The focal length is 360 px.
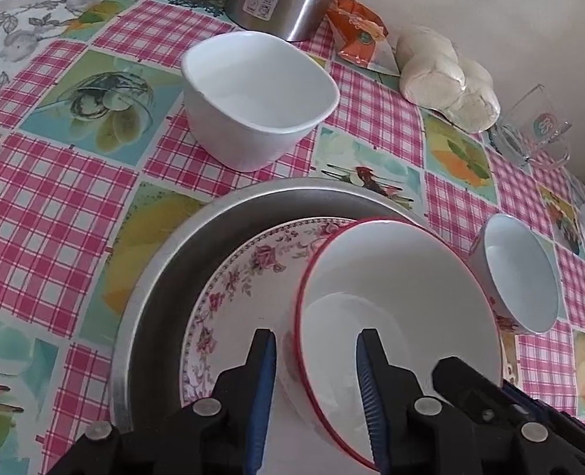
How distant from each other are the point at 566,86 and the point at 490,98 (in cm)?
28.8

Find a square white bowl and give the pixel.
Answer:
(256,104)

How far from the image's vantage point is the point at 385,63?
0.405 metres

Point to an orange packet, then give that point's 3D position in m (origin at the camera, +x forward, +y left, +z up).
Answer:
(362, 28), at (0.384, -0.082, 0.260)

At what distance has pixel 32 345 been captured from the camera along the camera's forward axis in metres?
0.161

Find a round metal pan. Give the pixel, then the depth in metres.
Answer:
(163,291), 0.148 metres

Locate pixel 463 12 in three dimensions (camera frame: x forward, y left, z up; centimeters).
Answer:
(44.0, -26.5, 36.2)

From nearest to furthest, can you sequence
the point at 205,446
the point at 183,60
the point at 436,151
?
the point at 205,446, the point at 183,60, the point at 436,151

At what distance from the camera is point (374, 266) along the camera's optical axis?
17.7 cm

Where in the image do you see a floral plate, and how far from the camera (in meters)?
(233, 297), 0.173 meters

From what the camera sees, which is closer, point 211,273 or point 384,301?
point 211,273

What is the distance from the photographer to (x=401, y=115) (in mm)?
389

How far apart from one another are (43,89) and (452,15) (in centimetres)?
56.0

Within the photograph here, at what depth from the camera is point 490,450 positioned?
0.063m

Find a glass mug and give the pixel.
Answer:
(537, 133)

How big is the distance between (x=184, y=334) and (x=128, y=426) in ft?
0.151

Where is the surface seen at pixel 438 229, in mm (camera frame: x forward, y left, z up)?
(323, -139, 8)

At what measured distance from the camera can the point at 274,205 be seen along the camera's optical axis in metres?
0.190

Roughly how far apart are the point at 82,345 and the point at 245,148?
0.534 feet

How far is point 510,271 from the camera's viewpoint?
0.965 ft

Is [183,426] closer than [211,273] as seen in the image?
Yes

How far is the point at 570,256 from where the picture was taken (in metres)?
0.418
